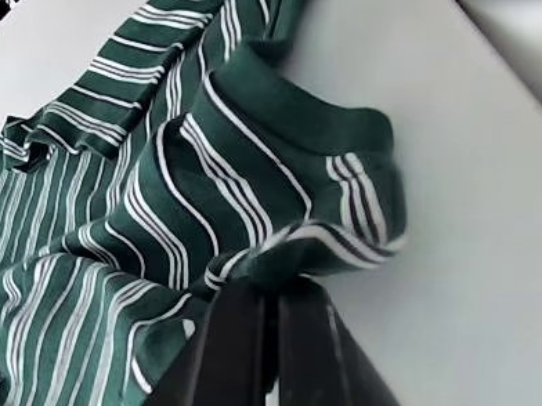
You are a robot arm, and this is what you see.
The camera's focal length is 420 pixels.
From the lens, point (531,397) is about 0.104 meters away.
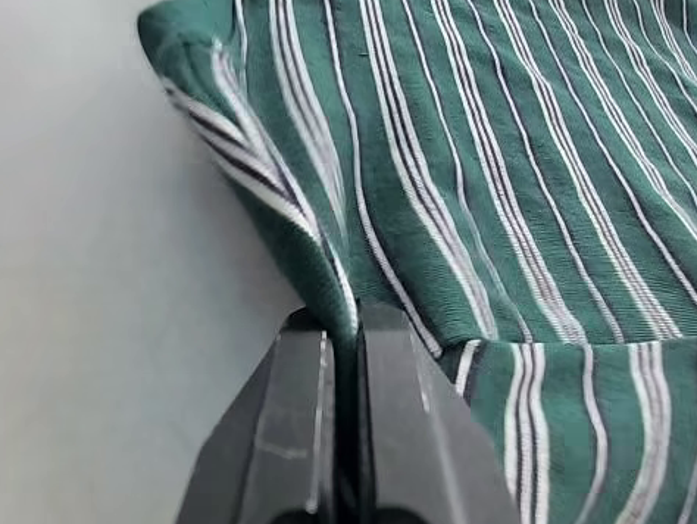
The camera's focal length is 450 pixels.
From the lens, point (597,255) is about 0.157 meters away.
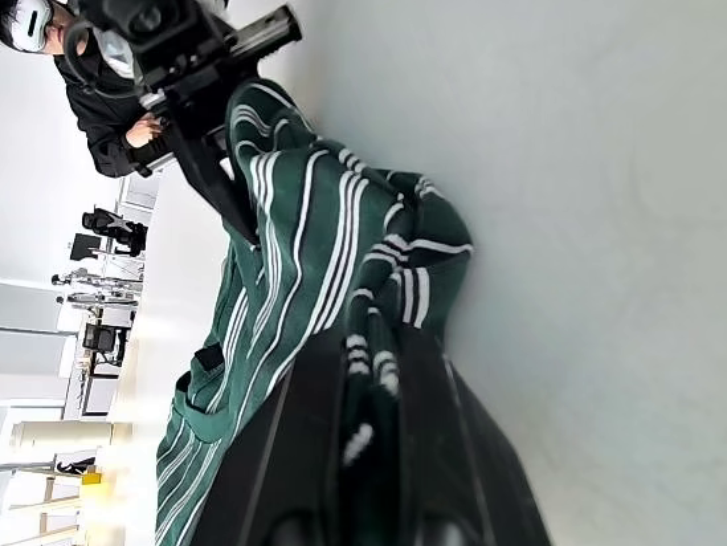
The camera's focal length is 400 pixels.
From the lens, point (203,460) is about 0.261 meters away.
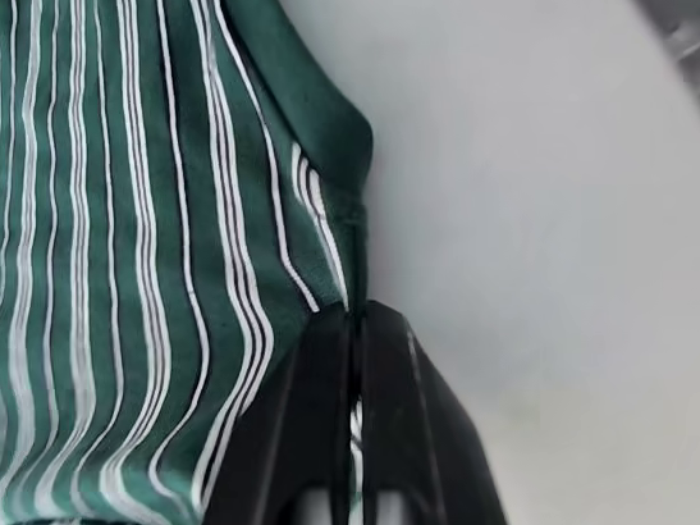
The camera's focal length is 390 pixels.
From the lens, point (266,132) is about 0.126 meters away.
